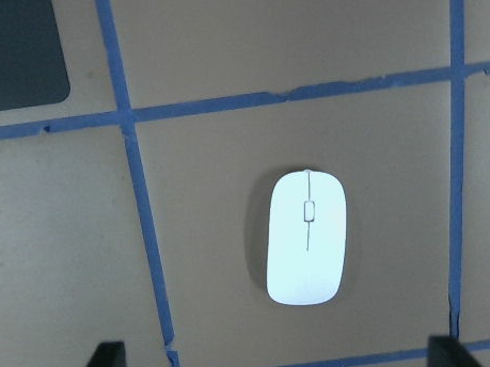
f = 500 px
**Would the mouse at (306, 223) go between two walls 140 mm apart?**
Yep

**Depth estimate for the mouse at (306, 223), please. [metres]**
0.383 m

